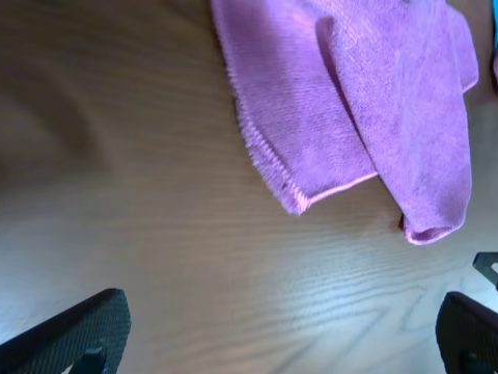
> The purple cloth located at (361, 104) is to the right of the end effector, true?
Yes
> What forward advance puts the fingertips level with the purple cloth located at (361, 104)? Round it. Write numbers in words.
Fifteen centimetres
